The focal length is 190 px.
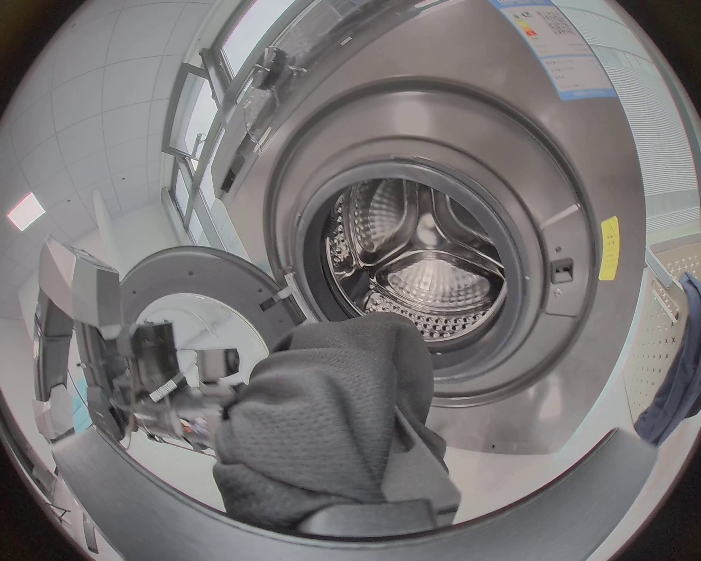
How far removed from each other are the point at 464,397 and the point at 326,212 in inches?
14.04

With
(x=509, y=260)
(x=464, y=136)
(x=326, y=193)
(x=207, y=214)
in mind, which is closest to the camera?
(x=464, y=136)

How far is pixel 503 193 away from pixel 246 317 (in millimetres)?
385

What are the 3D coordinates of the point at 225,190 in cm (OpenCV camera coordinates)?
(-25.3, -18.2, 31.6)

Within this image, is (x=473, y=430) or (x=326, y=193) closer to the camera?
(x=326, y=193)

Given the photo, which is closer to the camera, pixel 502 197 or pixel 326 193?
pixel 502 197

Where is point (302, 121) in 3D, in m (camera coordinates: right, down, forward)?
(-0.055, -0.178, 0.170)

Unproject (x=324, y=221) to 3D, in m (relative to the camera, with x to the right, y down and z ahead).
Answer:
(-0.042, -0.094, 0.291)

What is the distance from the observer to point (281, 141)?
0.196 metres

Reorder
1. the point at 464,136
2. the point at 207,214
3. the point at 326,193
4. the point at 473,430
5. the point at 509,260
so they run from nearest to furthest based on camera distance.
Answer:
the point at 464,136 < the point at 509,260 < the point at 326,193 < the point at 473,430 < the point at 207,214

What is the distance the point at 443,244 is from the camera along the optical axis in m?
0.430

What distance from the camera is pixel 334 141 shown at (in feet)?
0.570

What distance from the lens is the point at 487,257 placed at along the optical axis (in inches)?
15.18

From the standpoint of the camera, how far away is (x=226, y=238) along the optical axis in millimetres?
2090

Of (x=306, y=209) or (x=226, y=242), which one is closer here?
(x=306, y=209)

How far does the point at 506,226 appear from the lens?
0.127 metres

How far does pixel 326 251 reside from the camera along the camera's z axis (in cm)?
35.1

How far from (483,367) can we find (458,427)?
199 mm

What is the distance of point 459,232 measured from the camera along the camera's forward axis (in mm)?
394

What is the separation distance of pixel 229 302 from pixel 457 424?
1.560 ft

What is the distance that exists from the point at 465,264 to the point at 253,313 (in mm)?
478

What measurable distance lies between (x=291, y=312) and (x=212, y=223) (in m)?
2.617

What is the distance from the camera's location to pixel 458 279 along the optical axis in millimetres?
446
